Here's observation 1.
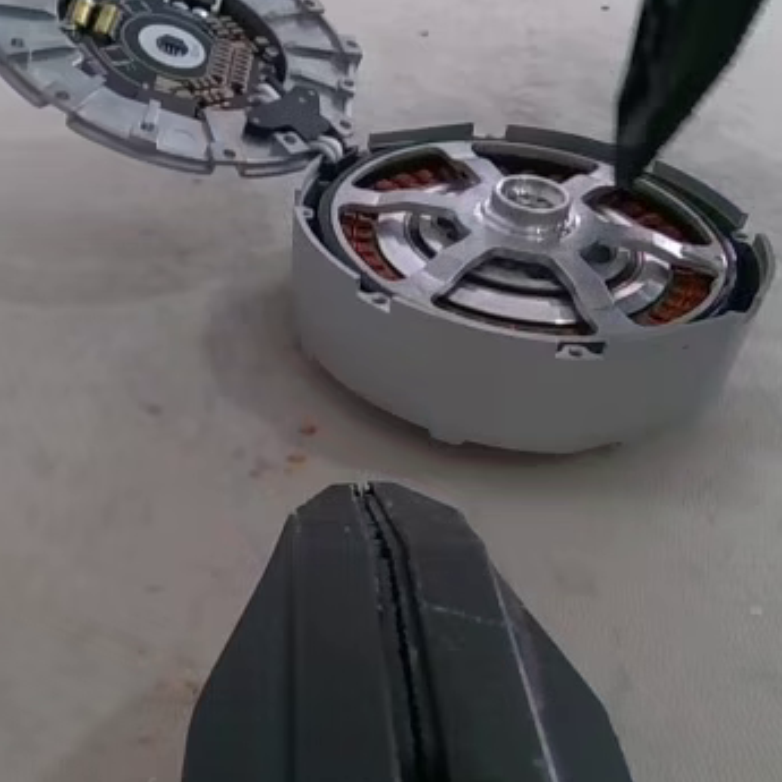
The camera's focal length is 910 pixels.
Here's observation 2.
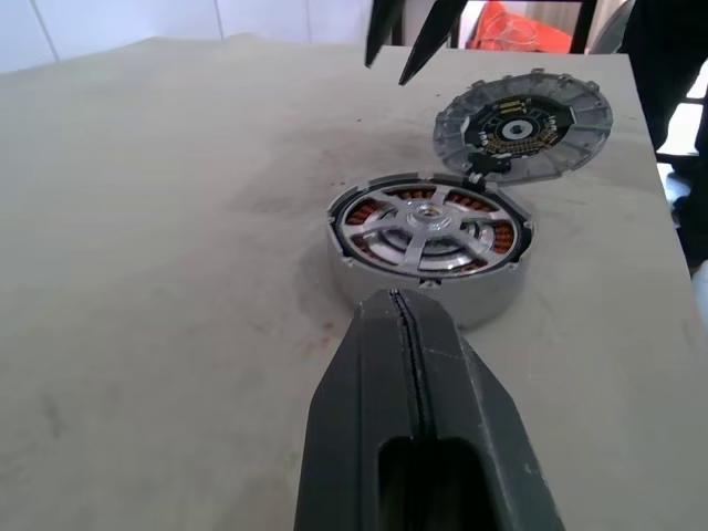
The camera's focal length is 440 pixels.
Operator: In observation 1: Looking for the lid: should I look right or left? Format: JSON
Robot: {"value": "left"}
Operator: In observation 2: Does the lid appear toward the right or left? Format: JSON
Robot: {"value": "right"}
